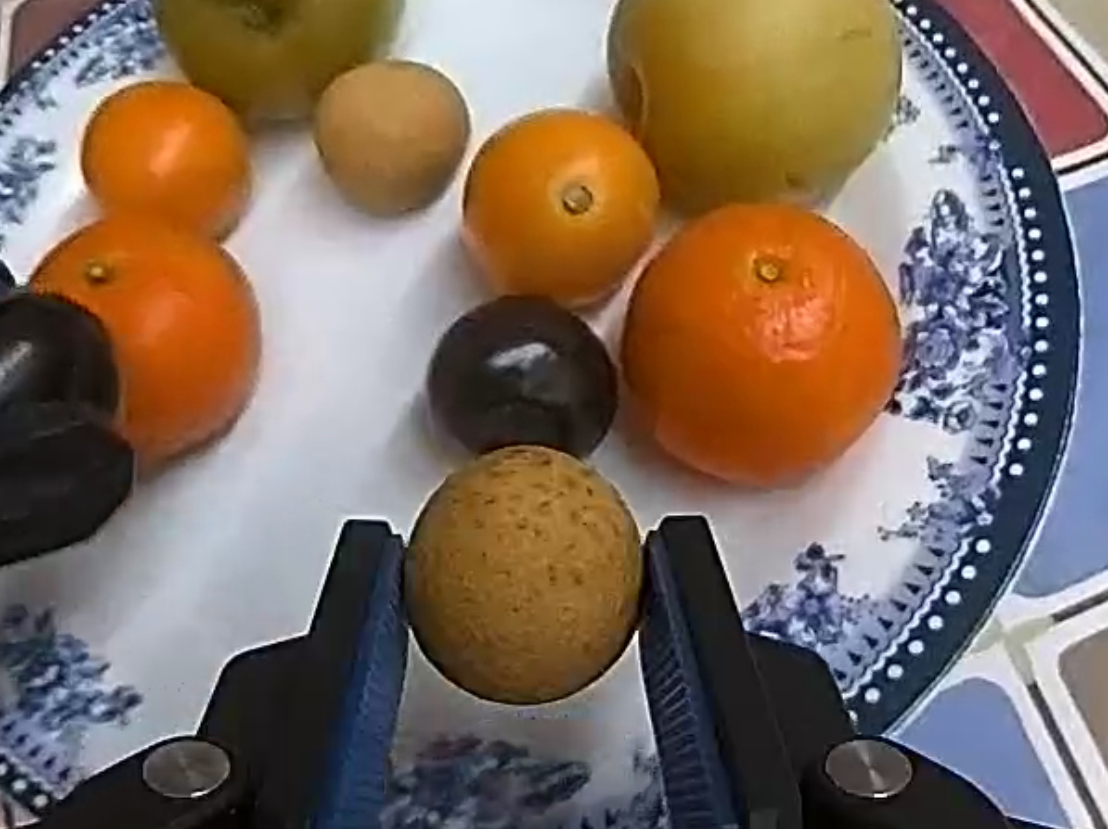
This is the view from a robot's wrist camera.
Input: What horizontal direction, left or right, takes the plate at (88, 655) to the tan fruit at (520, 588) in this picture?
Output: right
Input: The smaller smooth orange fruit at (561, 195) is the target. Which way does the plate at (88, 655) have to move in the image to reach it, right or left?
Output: right
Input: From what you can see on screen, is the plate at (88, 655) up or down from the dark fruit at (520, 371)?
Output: down
